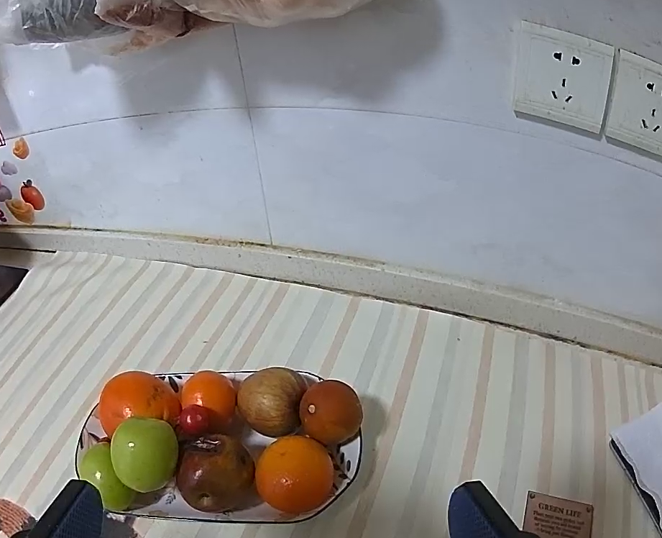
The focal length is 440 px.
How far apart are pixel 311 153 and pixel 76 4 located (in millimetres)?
284

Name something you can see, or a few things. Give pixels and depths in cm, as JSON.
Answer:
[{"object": "brown-red apple", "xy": [216, 472], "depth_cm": 30.3}, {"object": "floral-edged white plate", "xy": [348, 459], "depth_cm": 35.7}]

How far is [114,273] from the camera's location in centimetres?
61.9

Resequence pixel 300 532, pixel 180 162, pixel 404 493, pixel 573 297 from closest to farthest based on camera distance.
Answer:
pixel 300 532, pixel 404 493, pixel 573 297, pixel 180 162

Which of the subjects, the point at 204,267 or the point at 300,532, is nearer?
the point at 300,532

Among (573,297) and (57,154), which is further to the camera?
(57,154)

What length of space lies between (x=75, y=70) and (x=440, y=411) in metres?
0.587

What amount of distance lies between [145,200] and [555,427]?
1.903 ft

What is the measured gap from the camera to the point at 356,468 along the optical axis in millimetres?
344

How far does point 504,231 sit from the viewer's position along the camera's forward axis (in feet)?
1.486

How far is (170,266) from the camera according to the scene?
62.2 cm

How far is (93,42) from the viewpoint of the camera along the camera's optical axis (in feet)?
1.195

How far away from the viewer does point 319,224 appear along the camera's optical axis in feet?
1.726

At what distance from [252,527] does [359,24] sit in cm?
45.6

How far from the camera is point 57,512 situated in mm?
73

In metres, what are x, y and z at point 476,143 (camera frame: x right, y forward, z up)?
(0.141, 0.405, 0.125)

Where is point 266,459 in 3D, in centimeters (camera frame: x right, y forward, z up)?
(-5.0, 32.5, -14.9)

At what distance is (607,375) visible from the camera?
0.444m
